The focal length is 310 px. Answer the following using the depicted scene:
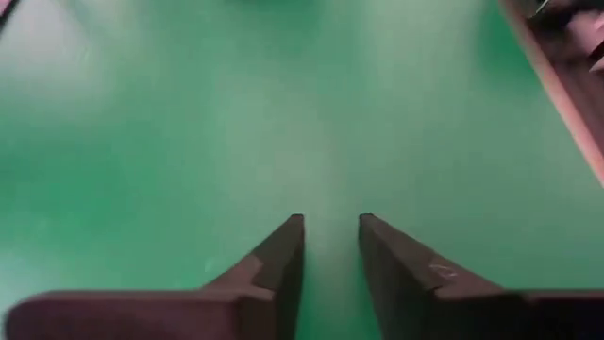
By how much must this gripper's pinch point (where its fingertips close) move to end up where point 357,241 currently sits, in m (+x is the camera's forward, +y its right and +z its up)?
(0.009, 0.010, -0.007)

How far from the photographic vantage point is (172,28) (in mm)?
170

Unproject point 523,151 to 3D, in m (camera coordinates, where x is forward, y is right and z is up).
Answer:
(0.132, 0.095, 0.009)

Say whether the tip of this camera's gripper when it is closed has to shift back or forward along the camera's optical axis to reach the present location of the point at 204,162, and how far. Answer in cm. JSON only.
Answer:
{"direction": "forward", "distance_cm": 2.7}

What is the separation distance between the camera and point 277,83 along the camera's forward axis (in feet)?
0.500

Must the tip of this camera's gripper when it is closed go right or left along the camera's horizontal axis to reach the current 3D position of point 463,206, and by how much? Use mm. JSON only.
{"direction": "right", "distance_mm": 54}

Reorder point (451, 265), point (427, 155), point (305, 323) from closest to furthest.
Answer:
point (451, 265) < point (305, 323) < point (427, 155)

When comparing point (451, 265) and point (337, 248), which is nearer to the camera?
point (451, 265)

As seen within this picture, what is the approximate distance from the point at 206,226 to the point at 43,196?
75 millimetres

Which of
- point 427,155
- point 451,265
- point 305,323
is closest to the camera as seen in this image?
point 451,265

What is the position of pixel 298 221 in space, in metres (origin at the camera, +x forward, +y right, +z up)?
(0.098, -0.002, -0.015)

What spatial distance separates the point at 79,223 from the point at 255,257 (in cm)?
9.8

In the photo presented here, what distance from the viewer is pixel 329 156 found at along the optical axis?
135 millimetres

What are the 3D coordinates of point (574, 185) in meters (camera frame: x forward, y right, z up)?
(0.125, 0.112, -0.005)

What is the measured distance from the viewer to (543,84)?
14.6 centimetres

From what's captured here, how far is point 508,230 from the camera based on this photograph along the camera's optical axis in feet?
0.388

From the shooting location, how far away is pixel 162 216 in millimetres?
127

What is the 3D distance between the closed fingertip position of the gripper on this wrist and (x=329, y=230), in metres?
0.012

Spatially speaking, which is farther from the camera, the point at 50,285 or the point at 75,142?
the point at 75,142

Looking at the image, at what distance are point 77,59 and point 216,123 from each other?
0.089 m

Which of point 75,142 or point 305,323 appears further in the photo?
point 75,142

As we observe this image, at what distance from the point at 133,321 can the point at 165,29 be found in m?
0.176

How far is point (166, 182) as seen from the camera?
0.133 meters

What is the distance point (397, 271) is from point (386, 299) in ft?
0.044

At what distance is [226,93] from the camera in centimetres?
15.1

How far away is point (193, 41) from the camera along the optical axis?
0.545 feet

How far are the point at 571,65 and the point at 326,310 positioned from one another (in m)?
0.165
